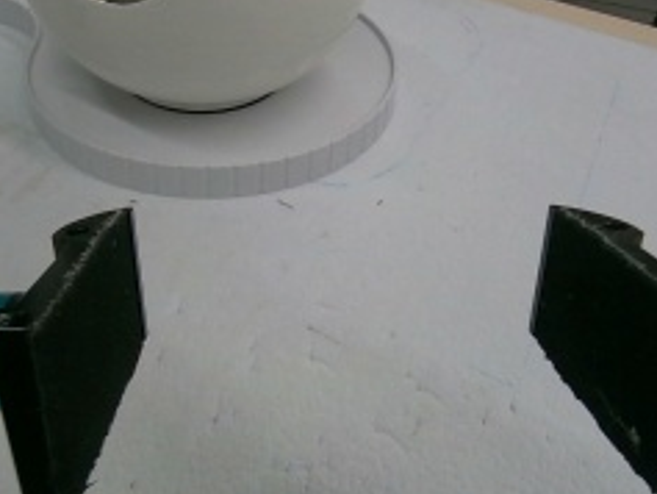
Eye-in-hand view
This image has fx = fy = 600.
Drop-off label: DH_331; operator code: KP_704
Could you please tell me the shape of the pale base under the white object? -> Round, with a raised rim
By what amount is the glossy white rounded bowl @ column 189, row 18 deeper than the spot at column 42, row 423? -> About 11.8 centimeters.
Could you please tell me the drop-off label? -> The drop-off label is DH_331.
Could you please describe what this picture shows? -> Two black gripper fingers are held over a scuffed white surface, with a rounded white object resting on a pale, round, rimmed base behind them.
